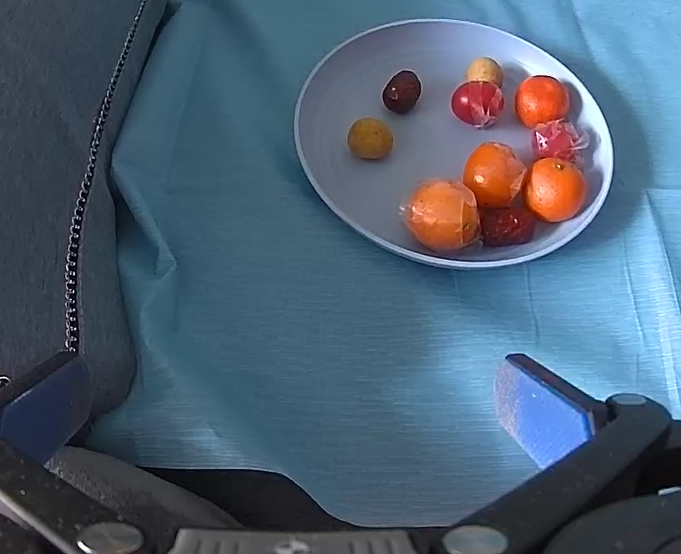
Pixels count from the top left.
Prompt: If you measured from the camera, would the point at (118, 102) or the point at (57, 182) be closer?
A) the point at (118, 102)
B) the point at (57, 182)
Response: B

Prompt: What distance is the point at (290, 314) from the camera at?
A) 12.8 in
B) 57.0 in
C) 27.0 in
D) 120.4 in
Response: A

Prompt: Estimate the true distance between the point at (97, 138) and the point at (229, 168).
A) 1.5 in
B) 3.3 in
C) 0.3 in
D) 0.7 in
Response: B

Prompt: How far from the point at (290, 314) is the point at (565, 73)?
A) 5.1 in
B) 1.5 in
C) 9.6 in
D) 2.7 in
Response: C

Prompt: The point at (191, 223) — depth?
A) 1.3 in
B) 2.9 in
C) 13.7 in
D) 6.3 in
Response: C

